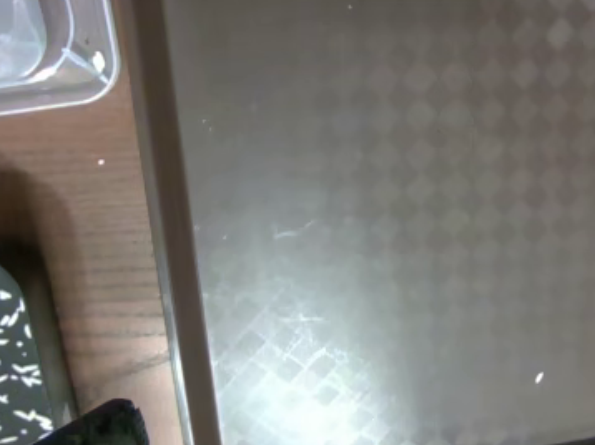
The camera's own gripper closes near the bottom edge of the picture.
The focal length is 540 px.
To face the brown tray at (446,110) head-on, the hand should translate 3.4 cm to the right and 1.2 cm up.
In the gripper's forward direction, the gap from the tips to the brown tray measures 18.6 cm.
